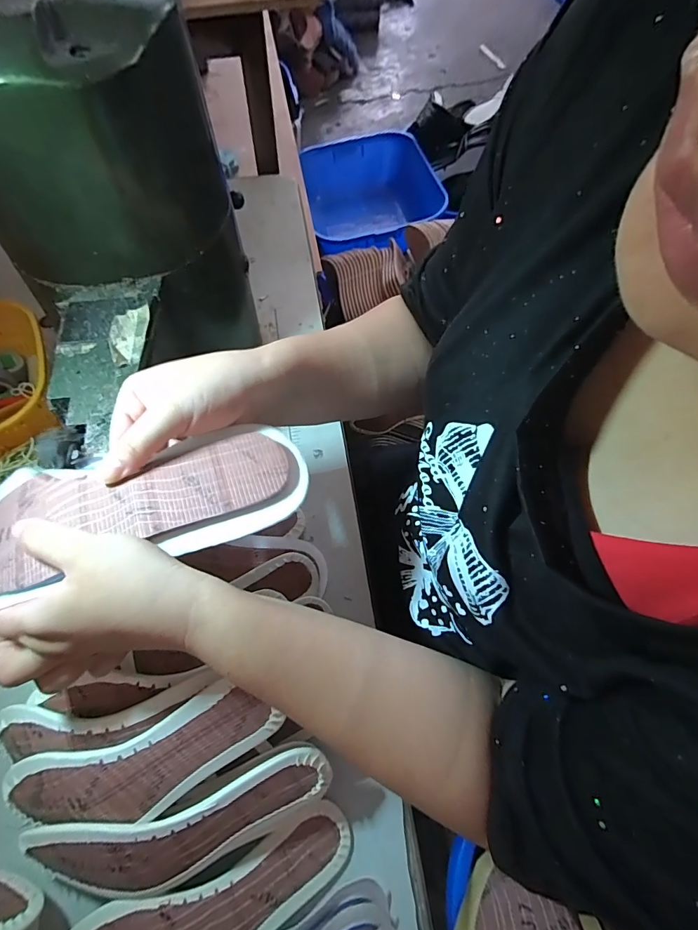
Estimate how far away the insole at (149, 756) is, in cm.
28.3
